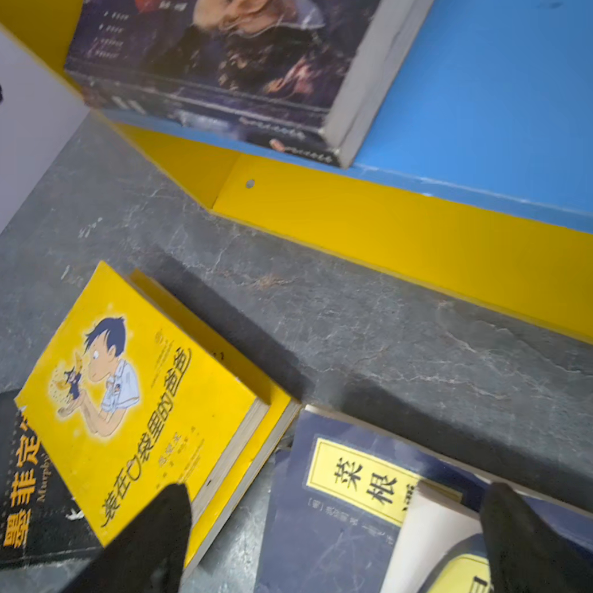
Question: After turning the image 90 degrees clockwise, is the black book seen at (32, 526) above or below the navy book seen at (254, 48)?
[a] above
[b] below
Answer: [a]

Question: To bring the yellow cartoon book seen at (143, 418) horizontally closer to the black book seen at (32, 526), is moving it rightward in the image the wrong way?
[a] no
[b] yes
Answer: [b]

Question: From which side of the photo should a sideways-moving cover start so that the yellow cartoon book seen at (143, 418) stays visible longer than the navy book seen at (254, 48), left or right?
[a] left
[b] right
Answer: [b]

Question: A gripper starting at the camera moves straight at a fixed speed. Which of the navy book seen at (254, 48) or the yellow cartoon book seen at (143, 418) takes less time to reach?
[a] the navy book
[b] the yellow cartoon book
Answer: [a]

